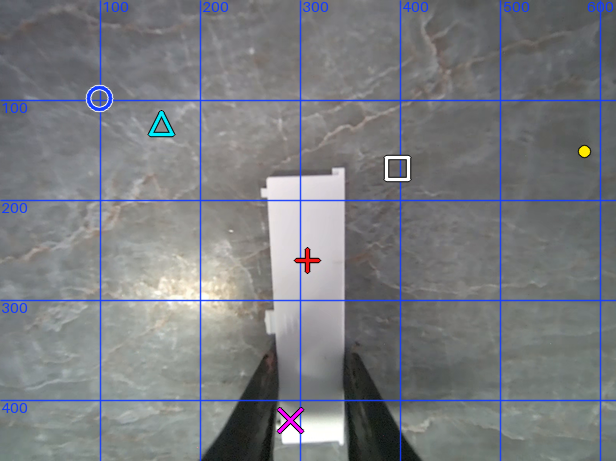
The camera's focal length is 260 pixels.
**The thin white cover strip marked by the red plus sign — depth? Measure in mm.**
Along the camera's viewing axis, the thin white cover strip marked by the red plus sign is 84 millimeters out.

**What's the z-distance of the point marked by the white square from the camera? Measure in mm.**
Looking through the camera, the point marked by the white square is about 82 millimeters away.

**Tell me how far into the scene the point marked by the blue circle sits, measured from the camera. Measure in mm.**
Measured from the camera, the point marked by the blue circle is 78 millimeters away.

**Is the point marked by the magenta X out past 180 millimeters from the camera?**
no

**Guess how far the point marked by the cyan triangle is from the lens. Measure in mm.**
The distance between the lens and the point marked by the cyan triangle is 79 millimeters.

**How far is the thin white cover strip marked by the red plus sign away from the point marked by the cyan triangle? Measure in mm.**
The 3D distance between the thin white cover strip marked by the red plus sign and the point marked by the cyan triangle comes to 60 millimeters.

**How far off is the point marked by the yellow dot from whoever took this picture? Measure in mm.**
In camera coordinates, the point marked by the yellow dot has a depth of 81 millimeters.

